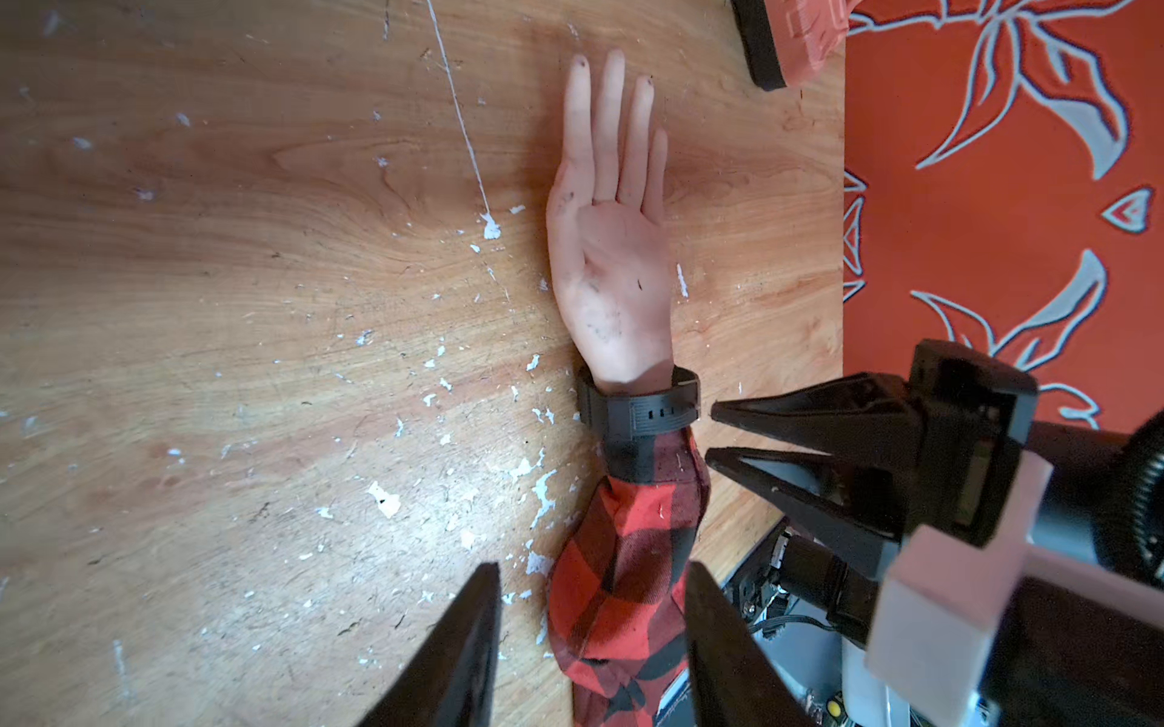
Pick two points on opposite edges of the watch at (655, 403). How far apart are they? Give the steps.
Physical size ≈ 7.5 cm
Edges: (578, 403), (699, 403)
Apparent size = 699 − 578 = 121 px
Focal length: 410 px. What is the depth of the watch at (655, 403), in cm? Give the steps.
Depth = focal length × physical size / apparent size = 410 × 7.5 / 121 = 25.4 cm
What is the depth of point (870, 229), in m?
0.614
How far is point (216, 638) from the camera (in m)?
0.161
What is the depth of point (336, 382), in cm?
18.1
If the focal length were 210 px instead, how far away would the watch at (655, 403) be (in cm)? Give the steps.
Depth = focal length × physical size / apparent size = 210 × 7.5 / 121 = 13.0 cm
